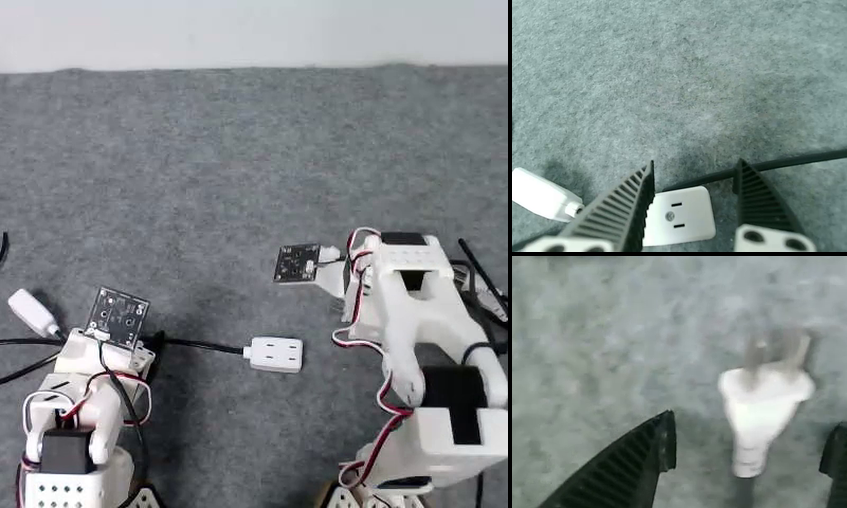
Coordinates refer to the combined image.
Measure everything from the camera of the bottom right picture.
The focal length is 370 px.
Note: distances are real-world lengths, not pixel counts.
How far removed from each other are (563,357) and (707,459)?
0.188ft

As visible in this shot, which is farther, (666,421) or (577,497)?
(666,421)

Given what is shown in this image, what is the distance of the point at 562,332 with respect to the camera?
0.112 meters

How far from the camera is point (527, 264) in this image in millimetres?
104

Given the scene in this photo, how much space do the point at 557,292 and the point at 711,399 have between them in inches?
2.15

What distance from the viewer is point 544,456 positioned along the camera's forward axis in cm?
13.7

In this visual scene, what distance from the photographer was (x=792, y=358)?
0.105 meters

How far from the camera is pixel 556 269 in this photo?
103 millimetres

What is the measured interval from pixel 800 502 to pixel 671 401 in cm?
6.0

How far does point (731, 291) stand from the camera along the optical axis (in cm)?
9.8

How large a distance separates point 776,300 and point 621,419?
0.205 ft

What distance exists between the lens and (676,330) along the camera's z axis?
4.19 inches

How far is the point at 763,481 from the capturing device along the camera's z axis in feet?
0.424

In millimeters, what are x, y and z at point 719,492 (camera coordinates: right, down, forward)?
(14, 39, 134)

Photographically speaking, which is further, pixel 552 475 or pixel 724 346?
pixel 552 475

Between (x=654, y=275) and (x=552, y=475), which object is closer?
(x=654, y=275)

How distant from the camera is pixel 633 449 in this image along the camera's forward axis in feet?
0.353

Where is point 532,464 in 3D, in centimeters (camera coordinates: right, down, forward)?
(-5.3, 2.9, 14.0)

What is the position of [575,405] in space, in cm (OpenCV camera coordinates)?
(-3.4, 0.8, 12.5)

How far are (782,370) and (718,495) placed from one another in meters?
0.055

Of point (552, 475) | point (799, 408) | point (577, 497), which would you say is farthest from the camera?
point (552, 475)

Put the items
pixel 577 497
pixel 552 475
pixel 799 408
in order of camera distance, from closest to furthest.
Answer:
1. pixel 577 497
2. pixel 799 408
3. pixel 552 475
